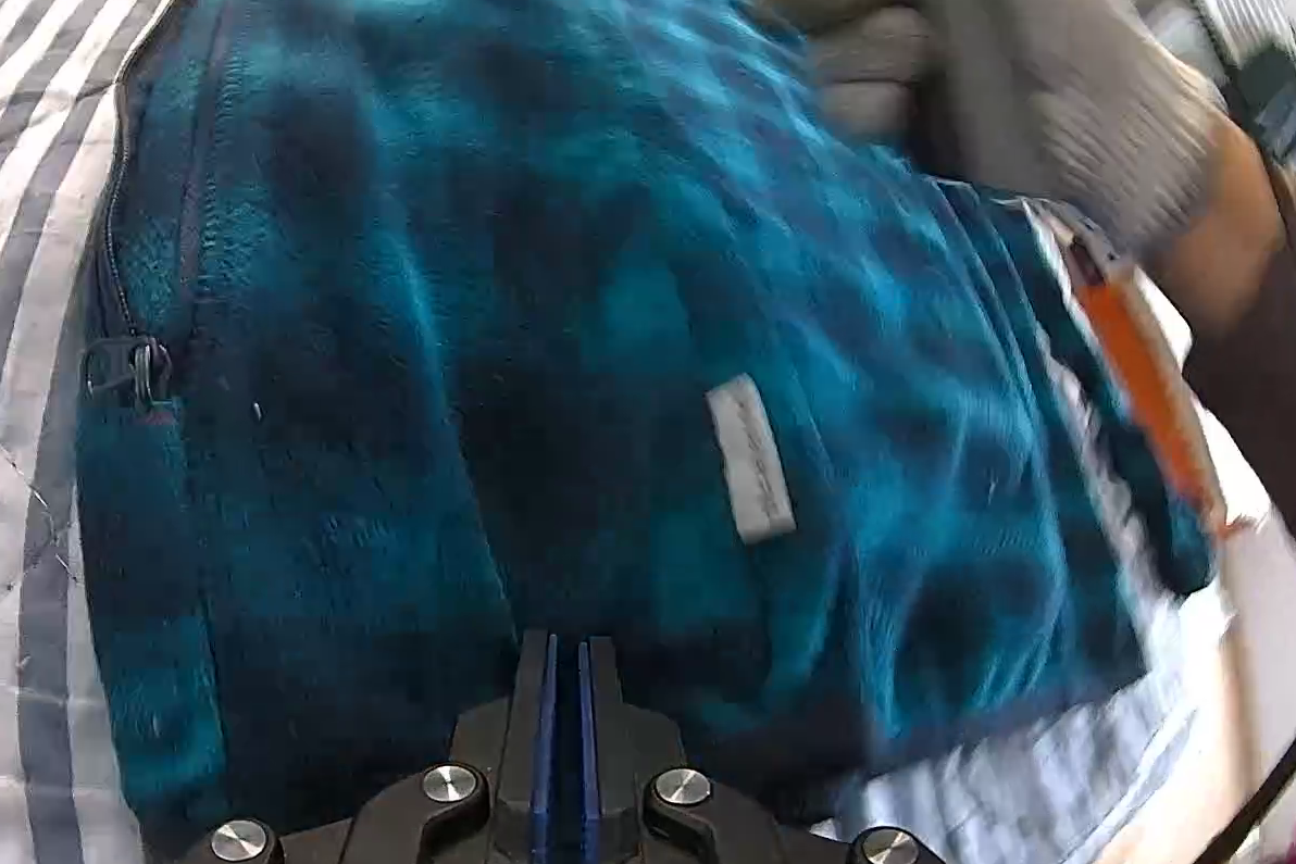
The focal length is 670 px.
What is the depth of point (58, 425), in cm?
10.1
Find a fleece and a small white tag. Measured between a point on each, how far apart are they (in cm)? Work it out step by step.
Fleece: pixel (521, 322), depth ≈ 13.2 cm
Small white tag: pixel (751, 463), depth ≈ 13.5 cm
Offset across the image ≈ 5.5 cm
Depth offset = 13.5 - 13.2 = 0.3 cm
Total distance = sqrt(offset across the image^2 + depth offset^2) = sqrt(5.5^2 + 0.3^2) = 5.5 cm
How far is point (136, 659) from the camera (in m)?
0.087
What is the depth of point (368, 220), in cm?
11.6
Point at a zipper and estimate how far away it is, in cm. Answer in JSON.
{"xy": [129, 365], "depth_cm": 9.1}
